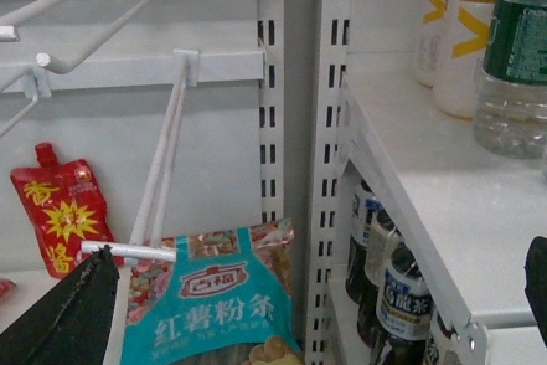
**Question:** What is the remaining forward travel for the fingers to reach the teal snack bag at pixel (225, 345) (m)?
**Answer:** 0.235

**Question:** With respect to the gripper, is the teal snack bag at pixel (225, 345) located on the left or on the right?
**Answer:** left

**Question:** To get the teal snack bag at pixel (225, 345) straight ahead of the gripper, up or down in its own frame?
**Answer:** down

